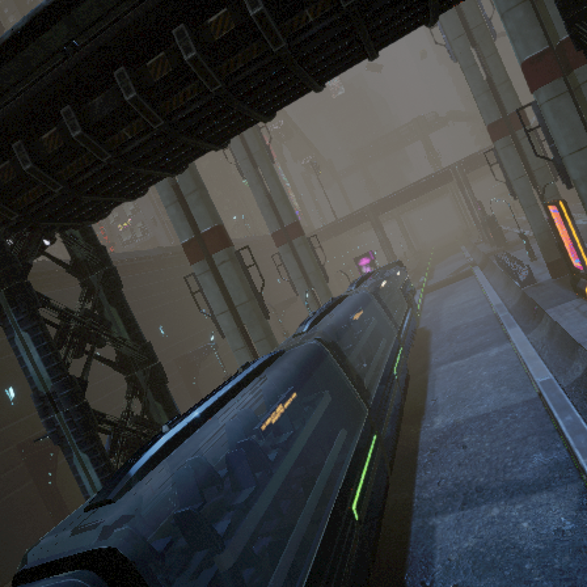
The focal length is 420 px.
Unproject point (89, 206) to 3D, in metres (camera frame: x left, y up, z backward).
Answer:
(4.71, 2.07, -10.35)

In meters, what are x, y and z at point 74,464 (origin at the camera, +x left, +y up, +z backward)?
(4.90, -3.85, -10.32)

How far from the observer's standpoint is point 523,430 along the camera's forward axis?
13.3 m

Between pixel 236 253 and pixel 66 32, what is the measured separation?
12.0 metres

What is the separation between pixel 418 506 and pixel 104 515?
8.39 m

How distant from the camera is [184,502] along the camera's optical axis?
8316mm

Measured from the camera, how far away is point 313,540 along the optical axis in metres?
7.87

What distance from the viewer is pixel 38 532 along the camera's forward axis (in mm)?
21376

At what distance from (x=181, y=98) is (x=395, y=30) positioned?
425 cm

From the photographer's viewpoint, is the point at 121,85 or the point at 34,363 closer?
the point at 121,85

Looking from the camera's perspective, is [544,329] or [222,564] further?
[544,329]

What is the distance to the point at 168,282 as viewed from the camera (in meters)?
35.9

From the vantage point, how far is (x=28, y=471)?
71.4 feet

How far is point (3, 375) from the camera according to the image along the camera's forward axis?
22.7 m

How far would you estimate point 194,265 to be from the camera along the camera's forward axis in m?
19.6

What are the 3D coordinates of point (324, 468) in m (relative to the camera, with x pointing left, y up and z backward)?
(-0.73, -3.83, -9.39)

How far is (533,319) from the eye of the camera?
70.2 feet

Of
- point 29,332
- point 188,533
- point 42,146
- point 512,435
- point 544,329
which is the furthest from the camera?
point 544,329

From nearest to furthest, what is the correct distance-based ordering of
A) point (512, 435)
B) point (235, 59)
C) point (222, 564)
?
point (222, 564), point (235, 59), point (512, 435)

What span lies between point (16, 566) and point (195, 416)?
730 inches

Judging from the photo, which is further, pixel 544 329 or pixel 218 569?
pixel 544 329

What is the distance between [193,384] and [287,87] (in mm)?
27910

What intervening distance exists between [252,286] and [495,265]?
93.5 ft
